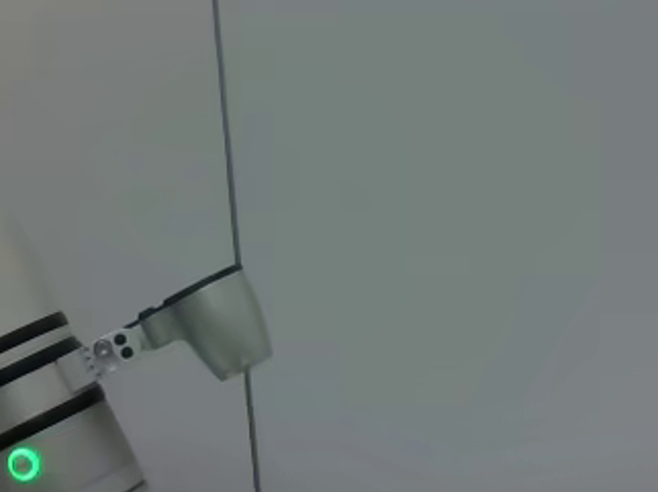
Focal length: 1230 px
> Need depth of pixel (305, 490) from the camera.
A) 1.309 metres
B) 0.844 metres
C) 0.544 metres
B
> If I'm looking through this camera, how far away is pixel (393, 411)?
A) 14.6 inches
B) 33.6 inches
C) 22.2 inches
B
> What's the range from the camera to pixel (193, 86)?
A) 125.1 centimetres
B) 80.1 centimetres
B
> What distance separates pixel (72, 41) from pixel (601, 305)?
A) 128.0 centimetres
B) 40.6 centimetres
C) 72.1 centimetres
B
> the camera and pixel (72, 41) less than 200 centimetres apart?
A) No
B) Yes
B
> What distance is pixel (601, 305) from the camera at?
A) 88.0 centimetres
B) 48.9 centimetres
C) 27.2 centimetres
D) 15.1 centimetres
A
